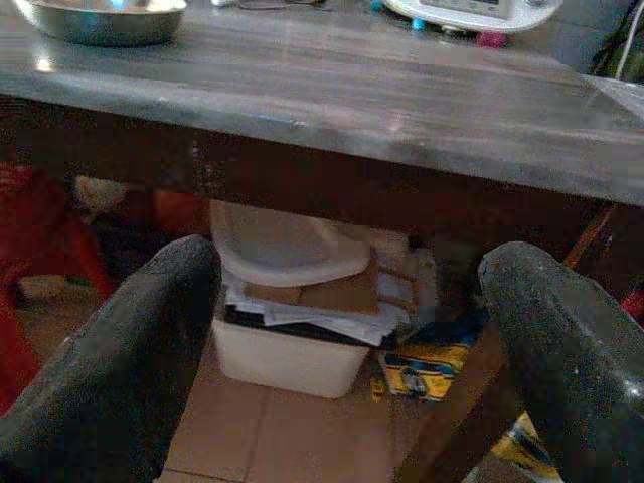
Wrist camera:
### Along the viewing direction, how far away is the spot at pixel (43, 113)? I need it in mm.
Maybe 287 mm.

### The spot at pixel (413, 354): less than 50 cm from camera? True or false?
False

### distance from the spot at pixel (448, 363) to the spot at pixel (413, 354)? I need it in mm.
They're about 80 mm apart.

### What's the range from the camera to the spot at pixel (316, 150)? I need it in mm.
280 mm, roughly.

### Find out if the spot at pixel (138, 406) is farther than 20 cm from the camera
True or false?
False

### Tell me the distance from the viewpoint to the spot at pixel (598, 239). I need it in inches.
Around 12.1 in.

